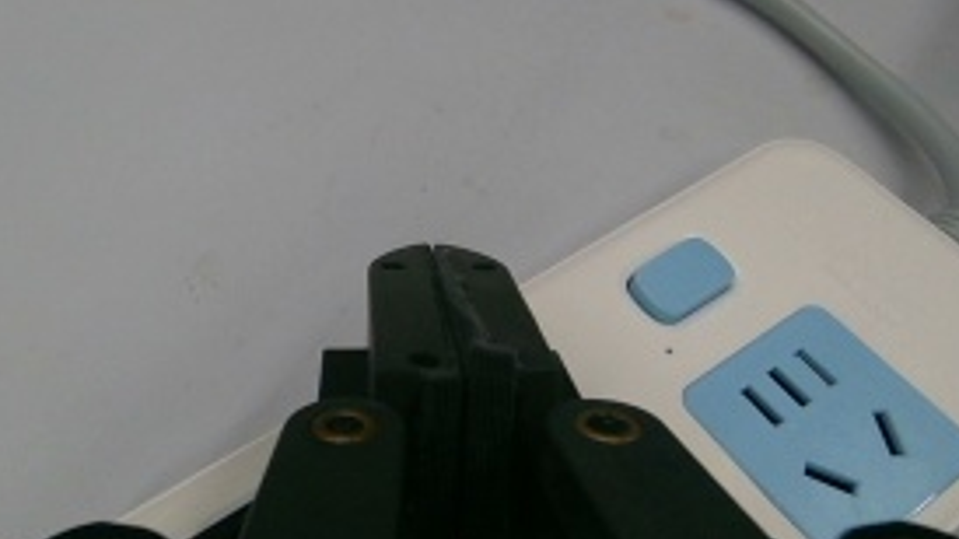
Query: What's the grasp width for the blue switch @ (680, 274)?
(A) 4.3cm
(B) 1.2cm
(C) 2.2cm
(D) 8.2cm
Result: B
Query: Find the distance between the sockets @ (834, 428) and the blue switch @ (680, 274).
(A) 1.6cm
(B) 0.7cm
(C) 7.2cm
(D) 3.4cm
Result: D
